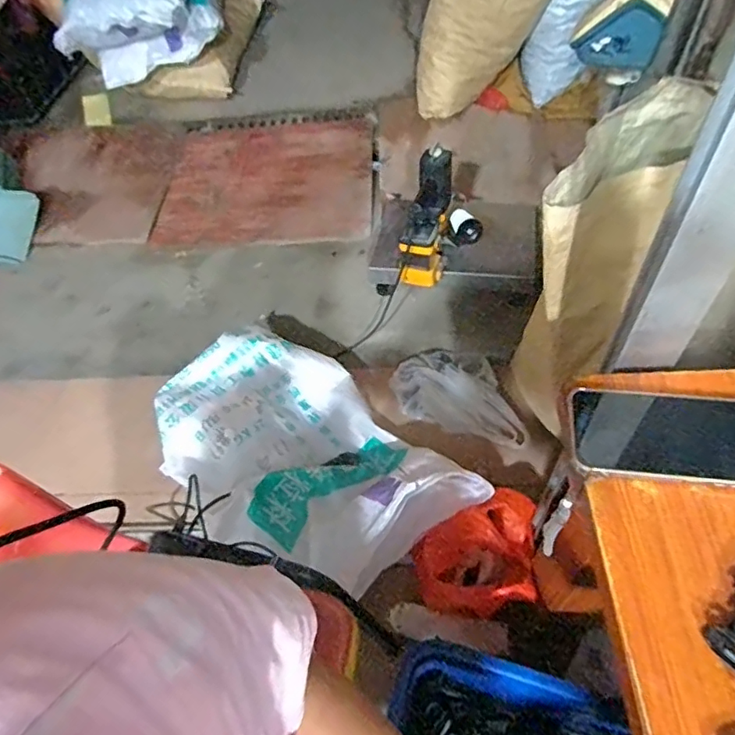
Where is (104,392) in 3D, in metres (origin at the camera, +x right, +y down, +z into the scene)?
(-0.647, 0.060, 1.322)

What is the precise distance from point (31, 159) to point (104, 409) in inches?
44.12

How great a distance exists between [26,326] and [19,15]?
3.622 ft

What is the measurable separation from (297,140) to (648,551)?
1750 mm

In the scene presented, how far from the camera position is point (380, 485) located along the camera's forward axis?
947 mm

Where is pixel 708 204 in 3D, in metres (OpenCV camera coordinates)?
(0.234, -0.112, 0.369)

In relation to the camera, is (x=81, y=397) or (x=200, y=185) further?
(x=200, y=185)

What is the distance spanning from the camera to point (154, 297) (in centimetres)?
149.5

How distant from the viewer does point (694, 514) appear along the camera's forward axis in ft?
1.371

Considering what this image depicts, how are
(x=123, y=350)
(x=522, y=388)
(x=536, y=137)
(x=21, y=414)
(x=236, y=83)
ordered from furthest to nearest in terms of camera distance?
(x=236, y=83) → (x=536, y=137) → (x=123, y=350) → (x=21, y=414) → (x=522, y=388)

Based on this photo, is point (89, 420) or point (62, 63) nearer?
point (89, 420)

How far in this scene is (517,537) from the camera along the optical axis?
88.4cm

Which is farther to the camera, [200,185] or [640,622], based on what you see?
[200,185]

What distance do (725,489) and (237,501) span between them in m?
0.739

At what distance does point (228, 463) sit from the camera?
3.329ft

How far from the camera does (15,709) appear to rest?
139mm

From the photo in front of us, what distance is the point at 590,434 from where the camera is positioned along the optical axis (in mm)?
640

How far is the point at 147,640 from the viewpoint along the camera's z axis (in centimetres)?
17.5

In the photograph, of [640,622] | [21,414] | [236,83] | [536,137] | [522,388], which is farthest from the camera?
[236,83]

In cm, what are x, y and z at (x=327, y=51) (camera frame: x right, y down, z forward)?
(-17.7, -139.0, 237.0)

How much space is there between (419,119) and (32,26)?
4.405ft

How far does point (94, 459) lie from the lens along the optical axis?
4.044ft

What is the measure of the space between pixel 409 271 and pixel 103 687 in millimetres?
1136
